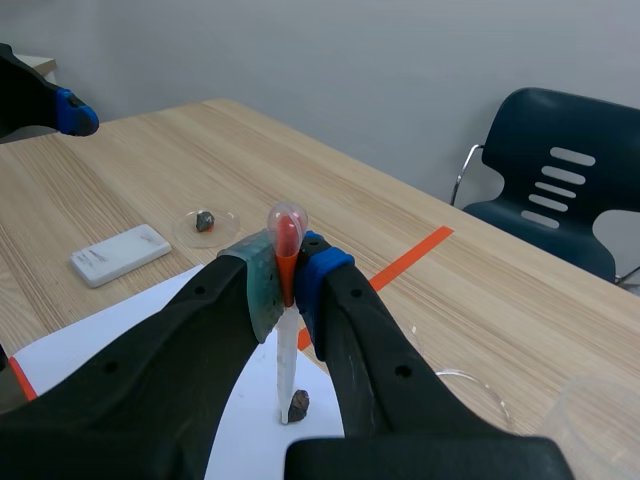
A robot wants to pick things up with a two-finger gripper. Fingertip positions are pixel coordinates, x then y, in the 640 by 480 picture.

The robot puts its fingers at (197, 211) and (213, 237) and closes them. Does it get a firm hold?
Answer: Yes

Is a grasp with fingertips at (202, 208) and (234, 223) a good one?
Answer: No

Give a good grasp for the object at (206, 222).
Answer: [[189, 225], [221, 222]]

